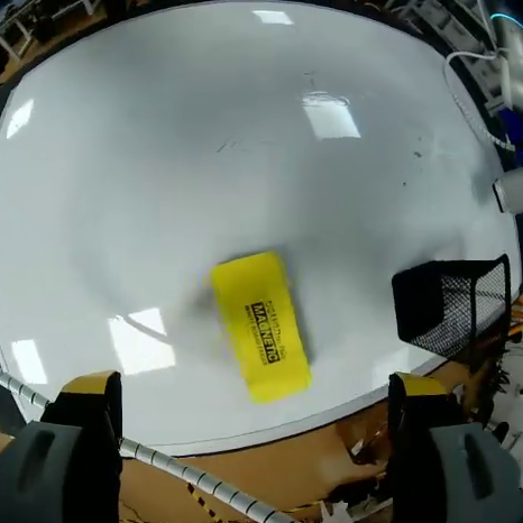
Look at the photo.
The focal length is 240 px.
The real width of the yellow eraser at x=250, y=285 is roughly 5 centimetres.
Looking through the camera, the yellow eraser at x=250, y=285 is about 16 centimetres away.
